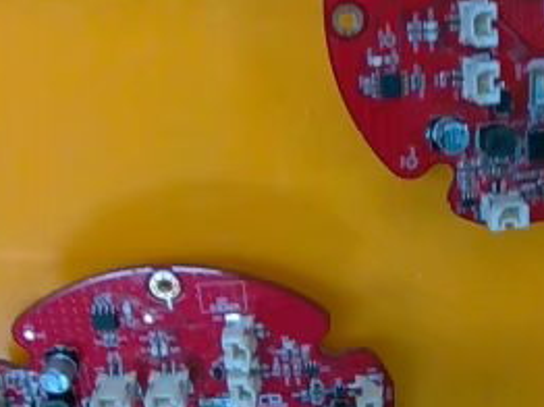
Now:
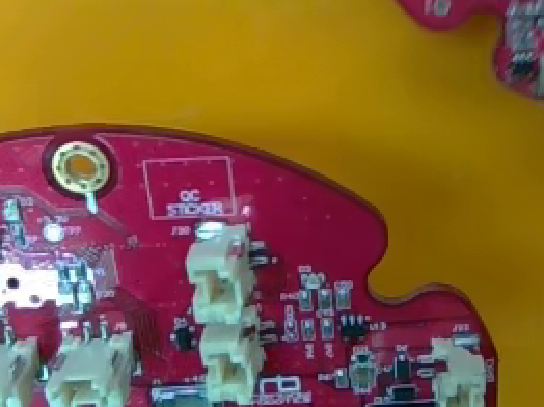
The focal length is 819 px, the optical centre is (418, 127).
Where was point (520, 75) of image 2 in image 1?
[467, 207]
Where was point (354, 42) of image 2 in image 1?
[348, 177]
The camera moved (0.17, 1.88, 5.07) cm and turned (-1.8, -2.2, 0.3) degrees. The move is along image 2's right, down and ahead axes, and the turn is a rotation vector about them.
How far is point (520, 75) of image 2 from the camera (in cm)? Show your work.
Match in image 1: (467, 207)
Lens distortion: small
Corrected for the turn = (467, 207) rotated by (1.8, 2.2, -0.3) degrees = (499, 181)
Shift in y = 181 - 75 = 106 px
Pixels from centre = 181 - 127 = 54 px
Depth = (focal length * move down - pixels from centre * move ahead) / shift = (819 * 1.88 - 54 * 5.07) / 106 = (1539.72 - 273.78) / 106 = 1265.94 / 106 = 11.9 cm
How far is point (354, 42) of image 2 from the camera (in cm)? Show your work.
Match in image 1: (348, 177)
Lens distortion: small
Corrected for the turn = (348, 177) rotated by (1.8, 2.2, -0.3) degrees = (380, 151)
Shift in y = 151 - 42 = 109 px
Pixels from centre = 151 - 127 = 24 px
Depth = (focal length * move down - pixels from centre * move ahead) / shift = (819 * 1.88 - 24 * 5.07) / 109 = (1539.72 - 121.68) / 109 = 1418.04 / 109 = 13.0 cm
